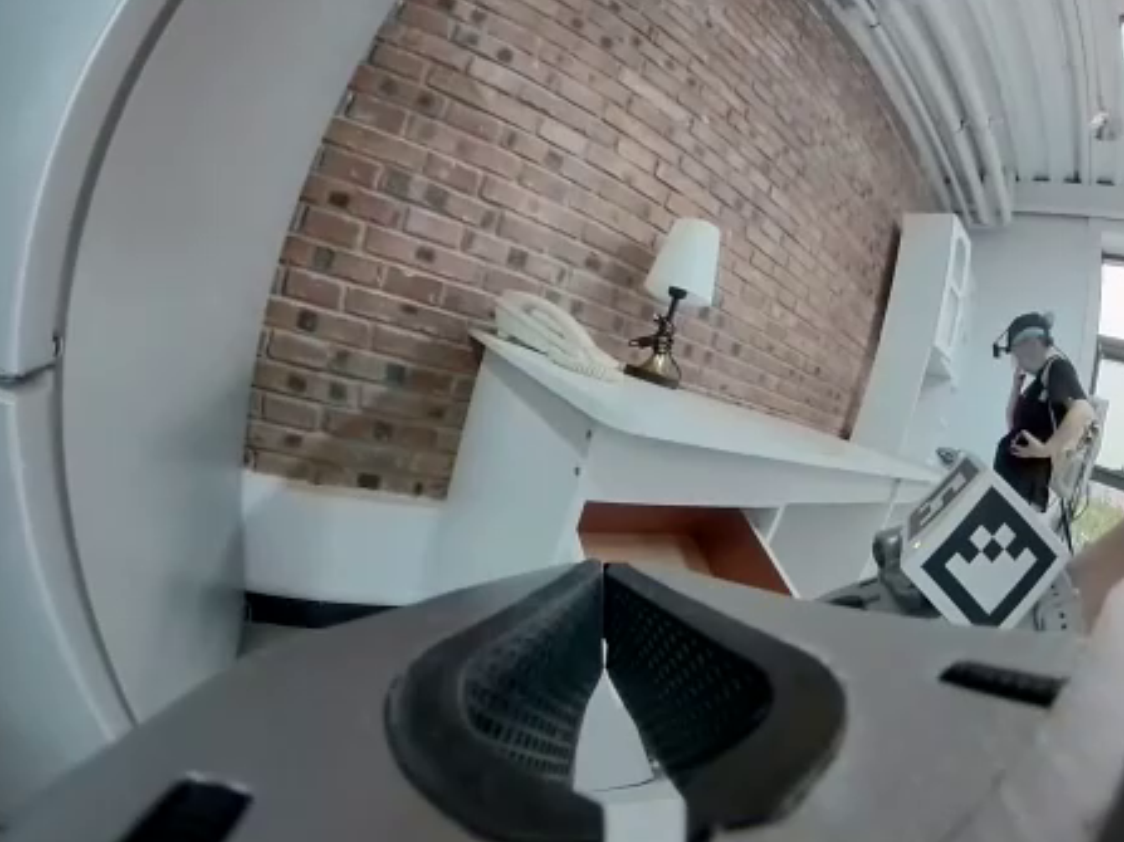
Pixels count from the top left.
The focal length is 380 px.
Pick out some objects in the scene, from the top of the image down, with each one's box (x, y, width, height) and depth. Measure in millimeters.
1. white cabinet: [852, 214, 121, 248], 1359 mm
2. white table lamp: [626, 219, 96, 168], 783 mm
3. white corded telephone: [495, 292, 129, 88], 630 mm
4. white wooden desk: [433, 334, 507, 257], 377 mm

